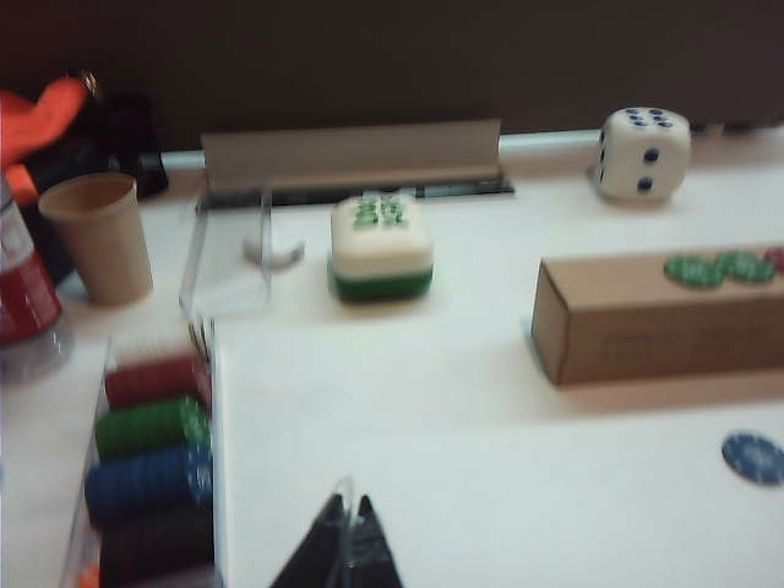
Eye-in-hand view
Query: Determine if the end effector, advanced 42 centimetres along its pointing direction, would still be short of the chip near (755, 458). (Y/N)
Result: N
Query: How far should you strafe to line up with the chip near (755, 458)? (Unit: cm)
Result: It's 22.6 centimetres right.
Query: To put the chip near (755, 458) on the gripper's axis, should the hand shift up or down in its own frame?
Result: Shift down.
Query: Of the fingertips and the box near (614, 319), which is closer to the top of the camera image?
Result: The box near (614, 319) is nearer the top of the camera image than the fingertips.
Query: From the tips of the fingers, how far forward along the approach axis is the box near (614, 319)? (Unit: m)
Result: Close to 0.255 metres.
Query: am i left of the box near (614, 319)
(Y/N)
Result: Y
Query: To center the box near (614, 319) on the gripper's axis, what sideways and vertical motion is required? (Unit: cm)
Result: Move 14.8 centimetres right and 11.5 centimetres down.
